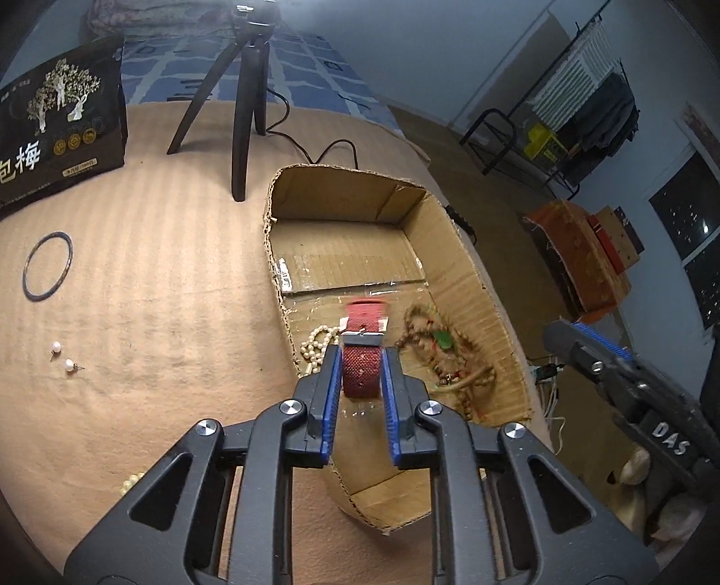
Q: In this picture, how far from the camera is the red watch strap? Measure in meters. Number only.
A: 0.123
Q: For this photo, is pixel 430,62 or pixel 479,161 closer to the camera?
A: pixel 430,62
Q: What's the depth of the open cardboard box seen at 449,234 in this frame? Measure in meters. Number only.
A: 0.260
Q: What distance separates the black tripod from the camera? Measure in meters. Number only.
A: 0.201
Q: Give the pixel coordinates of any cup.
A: cup not visible
